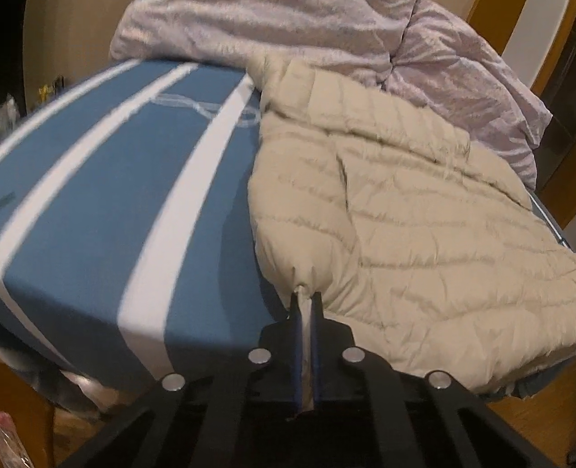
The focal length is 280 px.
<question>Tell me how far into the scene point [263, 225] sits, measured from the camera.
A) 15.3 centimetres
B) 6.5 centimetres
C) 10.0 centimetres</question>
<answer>A)</answer>
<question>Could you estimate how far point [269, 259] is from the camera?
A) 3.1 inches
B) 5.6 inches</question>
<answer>B)</answer>
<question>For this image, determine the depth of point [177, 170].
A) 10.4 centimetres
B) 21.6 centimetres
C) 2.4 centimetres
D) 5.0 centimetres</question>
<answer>B)</answer>
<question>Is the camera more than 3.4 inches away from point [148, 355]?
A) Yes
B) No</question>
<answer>A)</answer>
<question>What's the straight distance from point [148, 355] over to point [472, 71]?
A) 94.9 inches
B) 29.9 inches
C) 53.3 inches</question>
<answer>B)</answer>
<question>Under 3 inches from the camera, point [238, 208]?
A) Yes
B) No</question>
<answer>B)</answer>
